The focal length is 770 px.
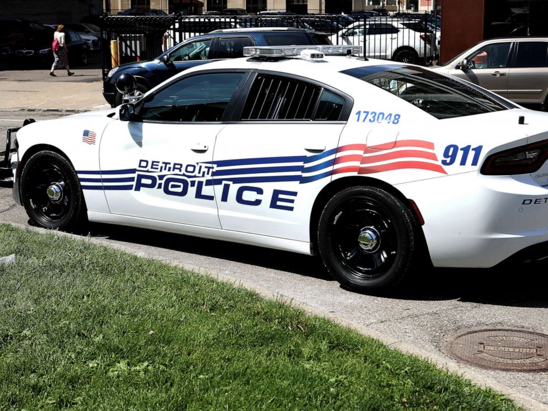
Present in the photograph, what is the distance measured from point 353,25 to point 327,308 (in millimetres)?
25299

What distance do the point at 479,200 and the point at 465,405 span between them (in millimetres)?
1646

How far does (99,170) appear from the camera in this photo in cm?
649

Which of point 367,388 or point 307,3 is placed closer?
point 367,388

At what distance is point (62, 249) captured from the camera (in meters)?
5.91

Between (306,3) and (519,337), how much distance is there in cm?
6306

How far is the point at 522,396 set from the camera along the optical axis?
358 cm

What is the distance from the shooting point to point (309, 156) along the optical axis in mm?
5383

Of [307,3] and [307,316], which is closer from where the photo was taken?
[307,316]

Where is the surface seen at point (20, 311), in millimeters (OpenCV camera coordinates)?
(-1477, 619, 4488)

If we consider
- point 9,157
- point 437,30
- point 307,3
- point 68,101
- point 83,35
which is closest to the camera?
point 9,157

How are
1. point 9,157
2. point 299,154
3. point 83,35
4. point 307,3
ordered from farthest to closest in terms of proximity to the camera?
point 307,3
point 83,35
point 9,157
point 299,154

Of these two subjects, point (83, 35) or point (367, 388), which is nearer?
point (367, 388)

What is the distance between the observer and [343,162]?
17.1 ft

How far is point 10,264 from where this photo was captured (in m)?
5.45

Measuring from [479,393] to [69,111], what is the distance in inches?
644

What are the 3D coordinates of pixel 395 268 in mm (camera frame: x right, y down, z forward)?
(808, 420, 5117)

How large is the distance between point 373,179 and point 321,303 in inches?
35.5

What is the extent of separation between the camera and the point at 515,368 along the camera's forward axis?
4102 millimetres

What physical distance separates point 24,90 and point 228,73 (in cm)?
1850

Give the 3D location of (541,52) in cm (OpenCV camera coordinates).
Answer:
(528, -302, 1525)

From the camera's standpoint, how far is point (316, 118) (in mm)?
5508

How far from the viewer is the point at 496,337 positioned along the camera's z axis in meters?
4.55
